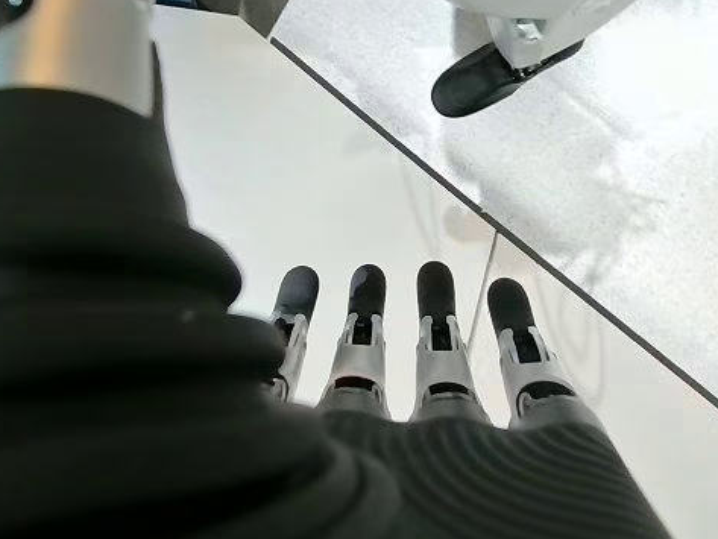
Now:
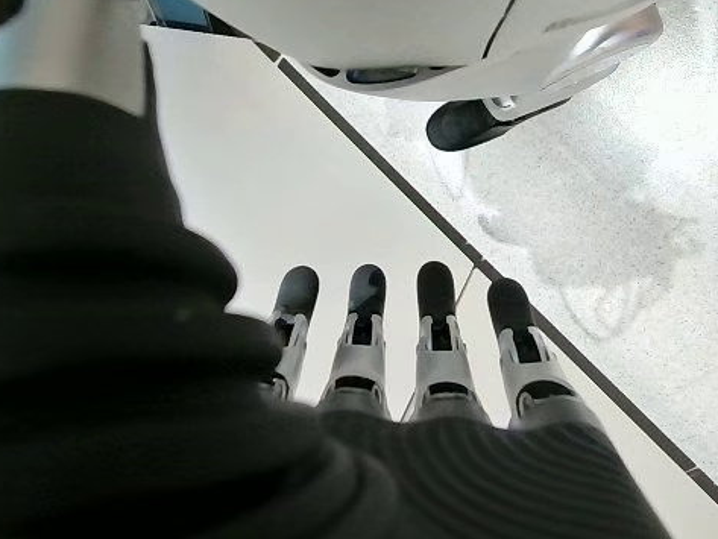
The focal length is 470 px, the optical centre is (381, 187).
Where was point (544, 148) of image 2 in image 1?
[555, 103]
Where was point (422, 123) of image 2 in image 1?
[427, 90]
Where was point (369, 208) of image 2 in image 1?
[384, 180]
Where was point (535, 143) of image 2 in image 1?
[545, 100]
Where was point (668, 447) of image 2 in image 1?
[704, 396]
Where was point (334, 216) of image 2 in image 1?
[351, 189]
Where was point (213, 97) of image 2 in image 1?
[210, 74]
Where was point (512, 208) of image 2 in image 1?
[527, 170]
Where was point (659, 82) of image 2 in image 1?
[671, 23]
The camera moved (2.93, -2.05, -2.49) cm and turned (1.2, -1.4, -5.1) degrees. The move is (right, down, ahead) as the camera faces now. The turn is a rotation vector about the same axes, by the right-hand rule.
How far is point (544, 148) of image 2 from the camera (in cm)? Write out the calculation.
Match in image 1: (555, 103)
Lens distortion: small
With the camera's turn undone = (555, 103) rotated by (-1.2, 1.4, 5.1) degrees = (574, 129)
Shift in x = 574 - 544 = 30 px
Pixels from centre = 574 - 381 = 193 px
Depth = (focal length × move right - pixels from centre × move ahead) / shift = (470 × 2.93 - 193 × (-2.49)) / 30 = (1377.1 - (-480.57)) / 30 = 1857.67 / 30 = 61.9 cm
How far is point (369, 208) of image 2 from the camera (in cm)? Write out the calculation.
Match in image 1: (384, 180)
Lens distortion: small
With the camera's turn undone = (384, 180) rotated by (-1.2, 1.4, 5.1) degrees = (396, 191)
Shift in x = 396 - 369 = 27 px
Pixels from centre = 396 - 381 = 15 px
Depth = (focal length × move right - pixels from centre × move ahead) / shift = (470 × 2.93 - 15 × (-2.49)) / 27 = (1377.1 - (-37.35)) / 27 = 1414.45 / 27 = 52.4 cm
